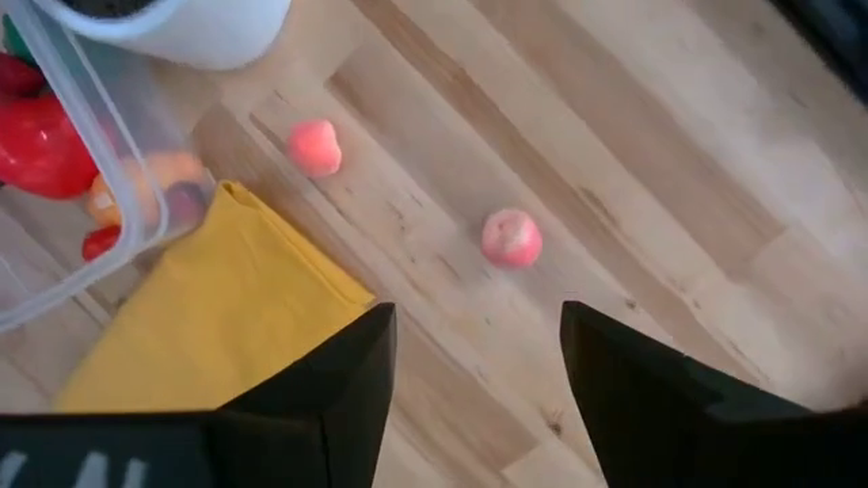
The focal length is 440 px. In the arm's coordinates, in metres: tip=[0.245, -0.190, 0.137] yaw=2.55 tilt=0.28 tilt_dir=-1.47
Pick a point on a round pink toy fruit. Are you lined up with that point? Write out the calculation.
Round pink toy fruit: at (510, 231)
Going straight down, the gripper lands at: (507, 249)
Offset right in the image ≈ 0.001 m
Offset up in the image ≈ 0.009 m
Image right, in the arm's axes = (cos(yaw), sin(yaw)) = (cos(2.55), sin(2.55)) = (-0.830, 0.558)
Image up, in the arm's axes = (-sin(yaw), cos(yaw)) = (-0.558, -0.830)
Move = offset right × image right + offset up × image up = 0.001 × (-0.830, 0.558) + 0.009 × (-0.558, -0.830) = (-0.006, -0.007) m
New position = tip + move = (0.245, -0.190) + (-0.006, -0.007) = (0.239, -0.197) m
Distance to move = √((-0.006)² + (-0.007)²) = 0.009 m
Lined up (within 0.02 m)? 0.009 < 0.02, so yes
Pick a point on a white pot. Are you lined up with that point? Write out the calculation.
White pot: at (212, 34)
Going straight down, the gripper lands at: (507, 249)
Offset right in the image ≈ -0.144 m
Offset up in the image ≈ 0.105 m
Image right, in the arm's axes = (cos(yaw), sin(yaw)) = (cos(2.55), sin(2.55)) = (-0.830, 0.558)
Image up, in the arm's axes = (-sin(yaw), cos(yaw)) = (-0.558, -0.830)
Move = offset right × image right + offset up × image up = -0.144 × (-0.830, 0.558) + 0.105 × (-0.558, -0.830) = (0.061, -0.168) m
New position = tip + move = (0.245, -0.190) + (0.061, -0.168) = (0.306, -0.358) m
Distance to move = √(0.061² + (-0.168)²) = 0.179 m
Lined up (within 0.02 m)? 0.179 ≥ 0.02, so no
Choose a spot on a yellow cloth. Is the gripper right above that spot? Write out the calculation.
Yellow cloth: at (246, 298)
Going straight down, the gripper lands at: (507, 249)
Offset right in the image ≈ -0.162 m
Offset up in the image ≈ -0.039 m
Image right, in the arm's axes = (cos(yaw), sin(yaw)) = (cos(2.55), sin(2.55)) = (-0.830, 0.558)
Image up, in the arm's axes = (-sin(yaw), cos(yaw)) = (-0.558, -0.830)
Move = offset right × image right + offset up × image up = -0.162 × (-0.830, 0.558) + (-0.039) × (-0.558, -0.830) = (0.156, -0.058) m
New position = tip + move = (0.245, -0.190) + (0.156, -0.058) = (0.401, -0.248) m
Distance to move = √(0.156² + (-0.058)²) = 0.166 m
Lined up (within 0.02 m)? 0.166 ≥ 0.02, so no
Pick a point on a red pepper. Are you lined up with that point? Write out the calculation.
Red pepper: at (46, 163)
Going straight down, the gripper lands at: (507, 249)
Offset right in the image ≈ -0.245 m
Offset up in the image ≈ 0.044 m
Image right, in the arm's axes = (cos(yaw), sin(yaw)) = (cos(2.55), sin(2.55)) = (-0.830, 0.558)
Image up, in the arm's axes = (-sin(yaw), cos(yaw)) = (-0.558, -0.830)
Move = offset right × image right + offset up × image up = -0.245 × (-0.830, 0.558) + 0.044 × (-0.558, -0.830) = (0.179, -0.173) m
New position = tip + move = (0.245, -0.190) + (0.179, -0.173) = (0.424, -0.363) m
Distance to move = √(0.179² + (-0.173)²) = 0.249 m
Lined up (within 0.02 m)? 0.249 ≥ 0.02, so no
